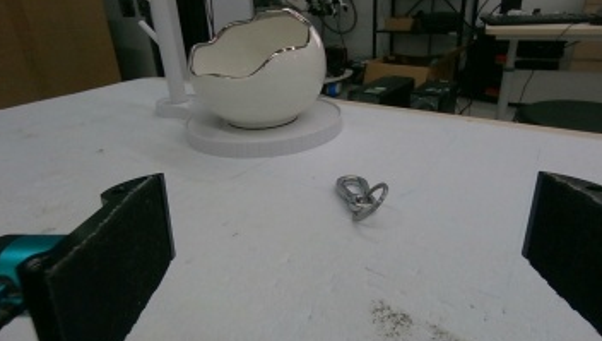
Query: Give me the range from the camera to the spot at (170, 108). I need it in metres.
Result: 0.462 metres
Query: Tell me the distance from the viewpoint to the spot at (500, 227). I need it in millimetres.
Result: 219 millimetres
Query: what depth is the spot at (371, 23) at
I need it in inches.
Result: 130.4 inches
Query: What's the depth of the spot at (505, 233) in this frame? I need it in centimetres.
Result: 21.3 centimetres
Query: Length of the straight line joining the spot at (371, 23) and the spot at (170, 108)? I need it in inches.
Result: 126.3 inches
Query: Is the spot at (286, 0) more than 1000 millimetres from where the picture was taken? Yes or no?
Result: Yes
